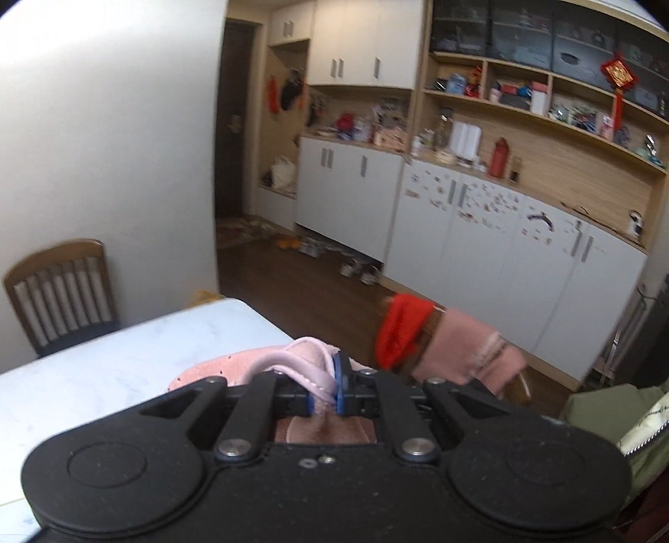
The surface at [425, 359] lies at roughly 0.7 m from the camera.
Between the surface at [335, 77] and the surface at [483, 217], the one more in the foreground is the surface at [483, 217].
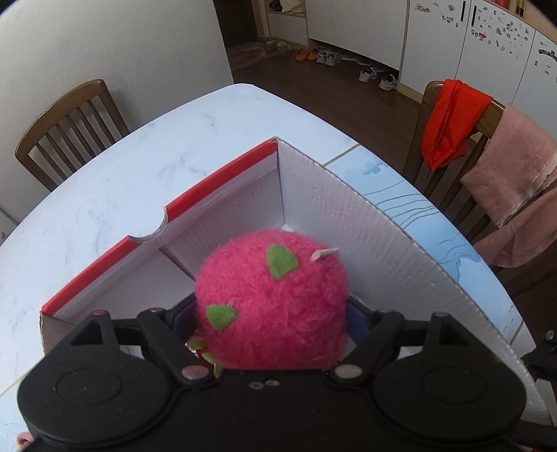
The surface at [361, 117] lies at roughly 1.4 m from the camera.
Between the surface at [192, 83] and the surface at [320, 85], the one more in the foreground is the surface at [192, 83].
